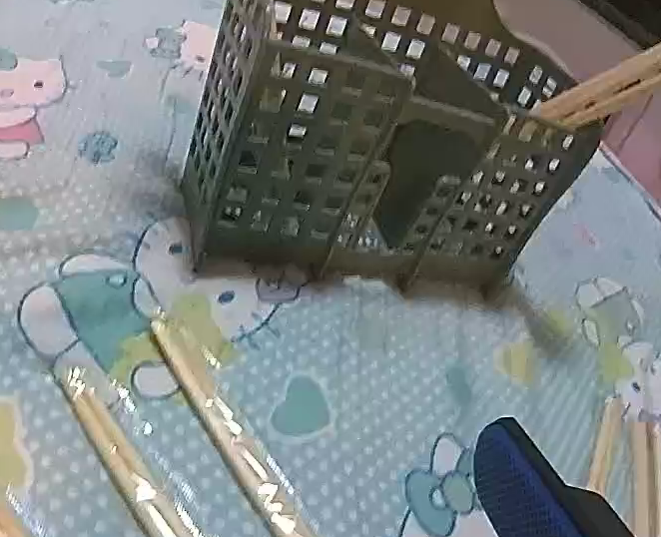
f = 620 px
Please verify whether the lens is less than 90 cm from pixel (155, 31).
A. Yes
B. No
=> A.
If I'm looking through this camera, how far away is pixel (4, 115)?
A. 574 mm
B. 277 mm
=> B.
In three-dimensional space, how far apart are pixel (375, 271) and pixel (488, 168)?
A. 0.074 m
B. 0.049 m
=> A.
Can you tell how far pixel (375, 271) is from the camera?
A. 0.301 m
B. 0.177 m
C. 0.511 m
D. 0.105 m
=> A.
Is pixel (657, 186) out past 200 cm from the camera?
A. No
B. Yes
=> A.
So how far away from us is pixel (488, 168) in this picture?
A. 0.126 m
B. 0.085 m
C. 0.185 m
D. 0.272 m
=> D.
